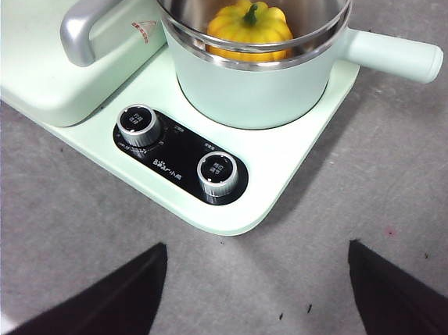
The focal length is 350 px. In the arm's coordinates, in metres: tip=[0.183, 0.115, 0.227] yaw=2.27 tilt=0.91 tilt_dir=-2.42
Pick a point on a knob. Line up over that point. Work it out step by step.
Knob: at (139, 126)
Going straight down, the gripper lands at: (262, 328)
Gap right in the picture ≈ -0.104 m
Gap up in the picture ≈ 0.146 m
Picture right, in the arm's axes = (cos(yaw), sin(yaw)) = (cos(2.27), sin(2.27)) = (-0.644, 0.765)
Picture up, in the arm's axes = (-sin(yaw), cos(yaw)) = (-0.765, -0.644)
Move = gap right * picture right + gap up * picture up = -0.104 * (-0.644, 0.765) + 0.146 * (-0.765, -0.644) = (-0.045, -0.174) m
Goal = tip + move = (0.183, 0.115) + (-0.045, -0.174) = (0.138, -0.059) m
Length of the move = sqrt((-0.045)^2 + (-0.174)^2) = 0.180 m
Already lined up (within 0.02 m)? 0.180 >= 0.02, so no
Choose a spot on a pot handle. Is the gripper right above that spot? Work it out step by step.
Pot handle: at (412, 60)
Going straight down, the gripper lands at: (262, 328)
Gap right in the picture ≈ 0.123 m
Gap up in the picture ≈ 0.187 m
Picture right, in the arm's axes = (cos(yaw), sin(yaw)) = (cos(2.27), sin(2.27)) = (-0.644, 0.765)
Picture up, in the arm's axes = (-sin(yaw), cos(yaw)) = (-0.765, -0.644)
Move = gap right * picture right + gap up * picture up = 0.123 * (-0.644, 0.765) + 0.187 * (-0.765, -0.644) = (-0.222, -0.026) m
Goal = tip + move = (0.183, 0.115) + (-0.222, -0.026) = (-0.039, 0.089) m
Length of the move = sqrt((-0.222)^2 + (-0.026)^2) = 0.224 m
Lined up (within 0.02 m)? 0.224 >= 0.02, so no
